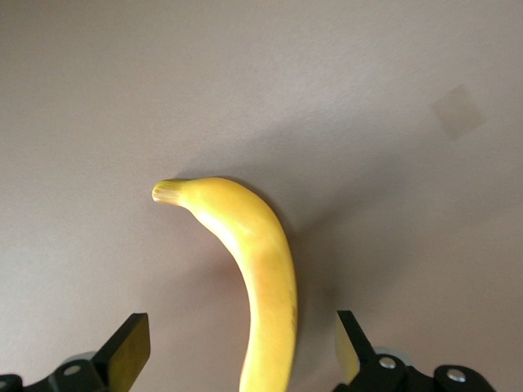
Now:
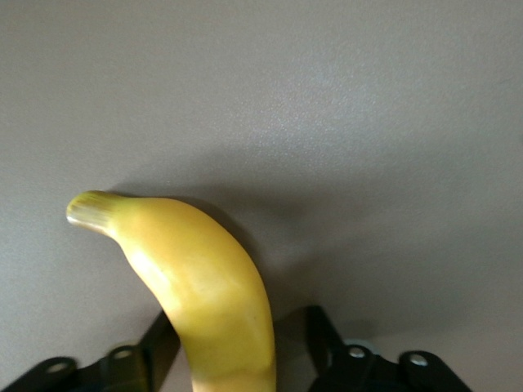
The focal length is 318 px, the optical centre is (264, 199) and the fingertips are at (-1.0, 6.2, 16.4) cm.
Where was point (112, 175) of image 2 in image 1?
[174, 168]
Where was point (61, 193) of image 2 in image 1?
[142, 184]
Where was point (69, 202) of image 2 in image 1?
[152, 188]
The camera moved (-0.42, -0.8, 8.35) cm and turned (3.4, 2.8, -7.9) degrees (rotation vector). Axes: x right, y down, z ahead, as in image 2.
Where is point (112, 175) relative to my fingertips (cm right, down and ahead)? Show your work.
Same point in image 1: (174, 168)
Lens distortion: small
Corrected for the turn = (174, 168) rotated by (-3.4, -2.8, 7.9) degrees = (161, 173)
Disparity in x = 161 − 112 = 49 px
Pixels from centre = 161 − 264 = -103 px
Depth = (focal length × move right − pixels from centre × move ahead) ÷ disparity = (318 × (-0.42) − (-103) × 8.35) ÷ 49 = (-133.56 − (-860.05)) ÷ 49 = 726.49 ÷ 49 = 14.8 cm
Right of the camera = (x − centre x) × depth ÷ focal length = (112 − 264) × 14.8 ÷ 318 = -7.1 cm
Down from the camera = (y − centre y) × depth ÷ focal length = (175 − 199) × 14.8 ÷ 318 = -1.1 cm
Offset = (right, down, depth) − fingertips = (-7.1, -1.1, 14.8) − (-1.0, 6.2, 16.4) = (-6.1, -7.3, -1.6) cm
Is that point where the fingertips would close? no
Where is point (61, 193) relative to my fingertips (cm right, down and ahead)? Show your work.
Same point in image 1: (142, 184)
Lens distortion: small
Corrected for the turn = (142, 184) rotated by (-3.4, -2.8, 7.9) degrees = (126, 185)
Disparity in x = 126 − 61 = 65 px
Pixels from centre = 126 − 264 = -138 px
Depth = (focal length × move right − pixels from centre × move ahead) ÷ disparity = (318 × (-0.42) − (-138) × 8.35) ÷ 65 = (-133.56 − (-1152.3)) ÷ 65 = 1018.74 ÷ 65 = 15.7 cm
Right of the camera = (x − centre x) × depth ÷ focal length = (61 − 264) × 15.7 ÷ 318 = -10.0 cm
Down from the camera = (y − centre y) × depth ÷ focal length = (193 − 199) × 15.7 ÷ 318 = -0.3 cm
Offset = (right, down, depth) − fingertips = (-10.0, -0.3, 15.7) − (-1.0, 6.2, 16.4) = (-9.0, -6.5, -0.7) cm
Is that point where the fingertips would close? no
